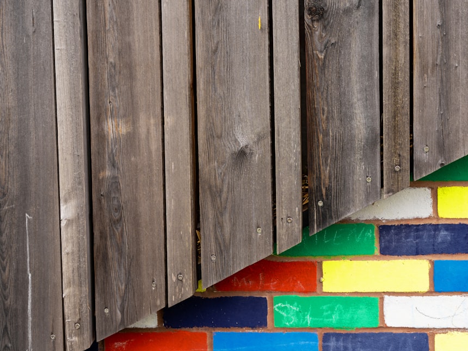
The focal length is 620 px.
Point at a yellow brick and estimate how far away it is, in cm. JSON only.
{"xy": [375, 276], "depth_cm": 126.9}
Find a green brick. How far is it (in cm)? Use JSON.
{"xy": [326, 312], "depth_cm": 127.3}
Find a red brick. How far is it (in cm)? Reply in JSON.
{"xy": [273, 277], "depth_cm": 128.1}
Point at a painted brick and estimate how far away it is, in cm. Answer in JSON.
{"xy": [437, 311], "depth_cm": 126.4}
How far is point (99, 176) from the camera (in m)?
1.209
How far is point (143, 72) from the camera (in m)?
1.193
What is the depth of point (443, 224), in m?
1.261
